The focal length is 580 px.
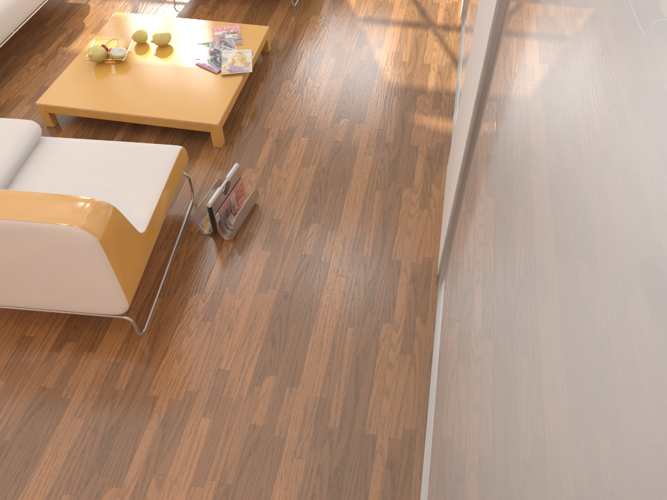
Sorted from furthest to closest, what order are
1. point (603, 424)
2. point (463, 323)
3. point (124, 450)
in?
point (124, 450), point (463, 323), point (603, 424)

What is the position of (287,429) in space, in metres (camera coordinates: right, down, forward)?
(-0.16, 0.63, 2.02)

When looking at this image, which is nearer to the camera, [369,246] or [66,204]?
[66,204]

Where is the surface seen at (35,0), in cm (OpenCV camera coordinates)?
(-187, -157, 363)

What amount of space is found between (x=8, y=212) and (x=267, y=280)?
1.01 m

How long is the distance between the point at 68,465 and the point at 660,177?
80.7 inches

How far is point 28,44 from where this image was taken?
3698 millimetres

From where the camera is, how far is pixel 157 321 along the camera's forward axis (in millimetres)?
2312

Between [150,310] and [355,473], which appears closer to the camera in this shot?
[355,473]

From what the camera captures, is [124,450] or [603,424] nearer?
[603,424]

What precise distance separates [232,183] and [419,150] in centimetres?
101

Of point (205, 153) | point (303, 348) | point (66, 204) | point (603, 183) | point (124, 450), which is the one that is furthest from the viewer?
point (205, 153)

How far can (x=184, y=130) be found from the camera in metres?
3.12

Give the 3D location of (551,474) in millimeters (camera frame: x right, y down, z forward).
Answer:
(210, 216, 556)

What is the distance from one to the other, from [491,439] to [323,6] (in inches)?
147

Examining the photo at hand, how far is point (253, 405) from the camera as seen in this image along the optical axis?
208 centimetres

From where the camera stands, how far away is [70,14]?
3956 millimetres

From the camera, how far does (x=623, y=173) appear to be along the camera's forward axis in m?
0.48

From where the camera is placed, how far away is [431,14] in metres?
3.95

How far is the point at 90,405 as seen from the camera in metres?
2.08

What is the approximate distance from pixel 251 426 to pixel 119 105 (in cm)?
188

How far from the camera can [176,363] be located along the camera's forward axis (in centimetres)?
219

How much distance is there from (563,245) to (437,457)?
114 centimetres
